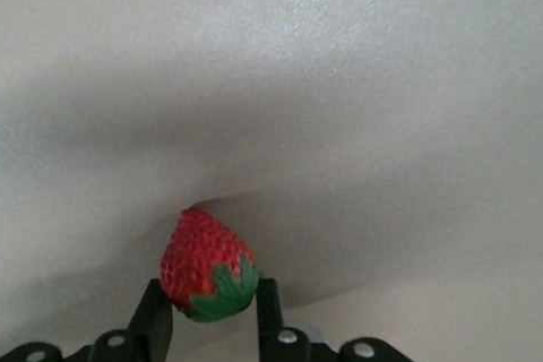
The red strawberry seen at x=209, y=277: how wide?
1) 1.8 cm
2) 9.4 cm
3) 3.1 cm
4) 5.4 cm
3)
